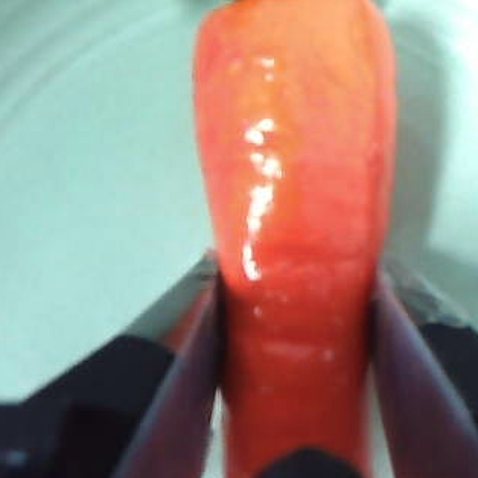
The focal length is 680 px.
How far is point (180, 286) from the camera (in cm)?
11.5
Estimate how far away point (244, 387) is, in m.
0.116
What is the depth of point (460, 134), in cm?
15.1
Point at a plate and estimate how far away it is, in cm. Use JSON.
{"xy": [3, 200], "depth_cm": 16.9}
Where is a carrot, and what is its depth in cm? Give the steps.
Position in the image: (294, 60)
Edge pixels: (216, 244), (382, 238)
Apparent span = √((382 − 216)² + (244 − 238)²) = 166 px
Physical span ≈ 3.0 cm
Depth = focal length × physical span / apparent span = 680 × 3.0 / 166 = 12.3 cm
